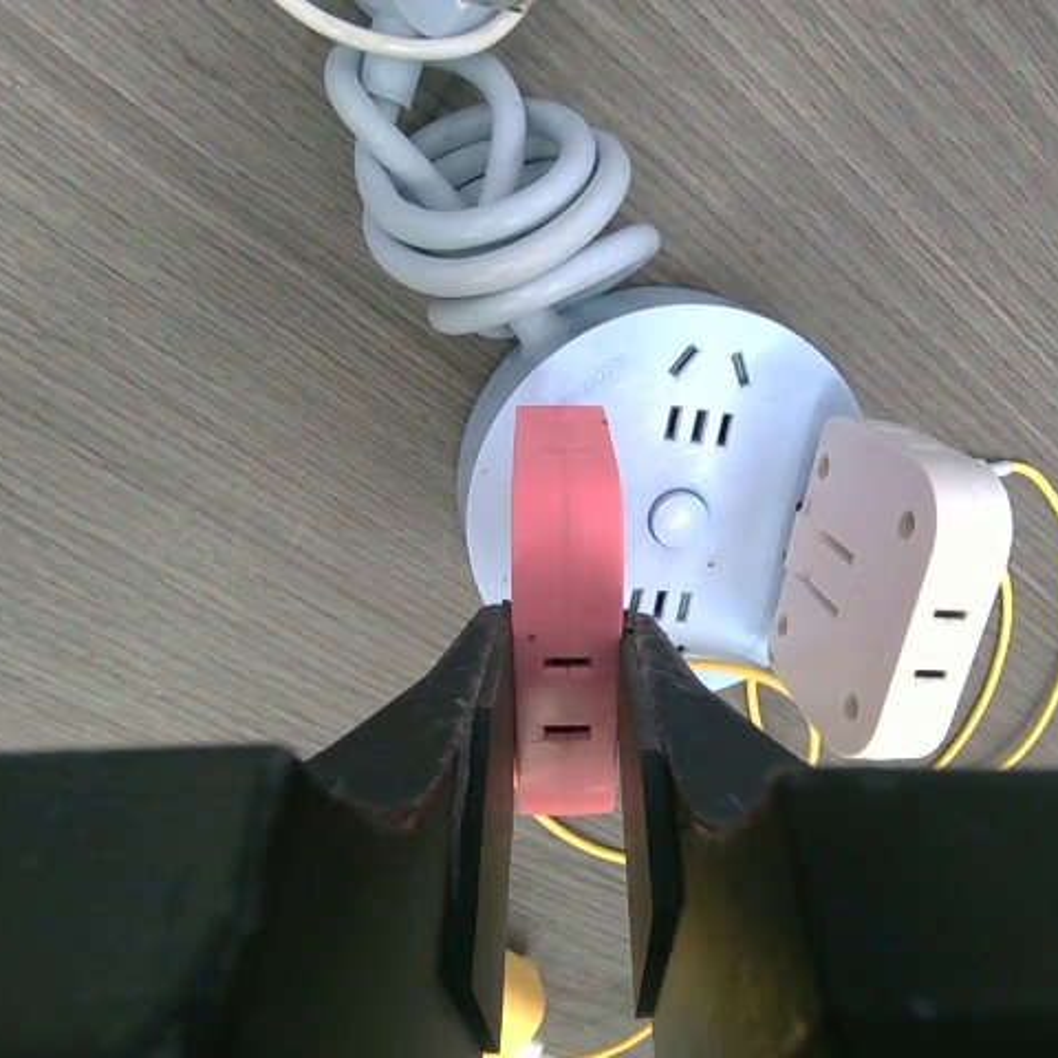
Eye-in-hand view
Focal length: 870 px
The pink power strip stays put; if you carried the white cube plug adapter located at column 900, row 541 there, would you move it right or left across the image?
Answer:
left
Is the width of the pink power strip shorter than 4cm?
Answer:
Yes.
